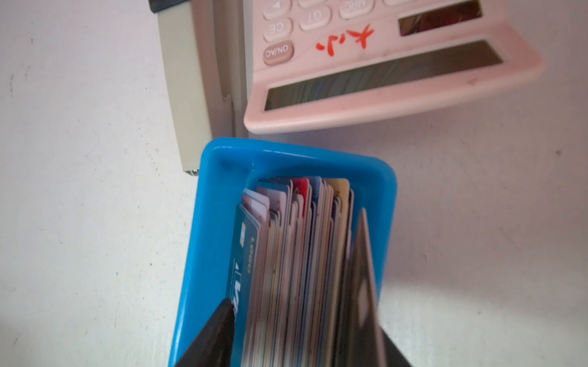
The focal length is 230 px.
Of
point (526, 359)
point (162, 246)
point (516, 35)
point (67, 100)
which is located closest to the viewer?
point (516, 35)

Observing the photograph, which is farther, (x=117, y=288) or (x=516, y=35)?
(x=117, y=288)

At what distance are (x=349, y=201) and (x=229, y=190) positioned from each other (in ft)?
0.223

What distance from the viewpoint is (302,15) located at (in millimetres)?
121

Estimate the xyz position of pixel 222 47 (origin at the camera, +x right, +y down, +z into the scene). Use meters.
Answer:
(-0.046, -0.081, 0.142)

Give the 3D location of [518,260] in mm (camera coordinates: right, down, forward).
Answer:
(109, 35, 114)

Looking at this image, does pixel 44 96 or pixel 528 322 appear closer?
pixel 528 322

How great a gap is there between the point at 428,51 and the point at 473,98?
2.8cm

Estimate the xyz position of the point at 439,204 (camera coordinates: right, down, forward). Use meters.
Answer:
(0.078, 0.010, 0.124)

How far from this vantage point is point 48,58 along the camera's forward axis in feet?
0.698

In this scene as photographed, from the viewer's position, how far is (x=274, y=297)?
0.095 meters

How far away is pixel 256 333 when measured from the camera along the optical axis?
95mm

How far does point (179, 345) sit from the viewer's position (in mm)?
115

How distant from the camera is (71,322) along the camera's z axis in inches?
7.47

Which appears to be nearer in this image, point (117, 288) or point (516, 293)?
point (516, 293)

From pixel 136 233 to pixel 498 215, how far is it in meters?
0.236

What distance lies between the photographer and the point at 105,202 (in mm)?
185

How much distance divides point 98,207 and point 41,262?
0.087 meters

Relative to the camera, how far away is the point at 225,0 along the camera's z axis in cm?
15.0

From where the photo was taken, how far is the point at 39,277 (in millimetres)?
202

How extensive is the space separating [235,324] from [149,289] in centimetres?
11.3

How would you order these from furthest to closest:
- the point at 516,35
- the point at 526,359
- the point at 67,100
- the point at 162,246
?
the point at 67,100, the point at 162,246, the point at 526,359, the point at 516,35

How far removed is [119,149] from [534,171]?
0.272 meters
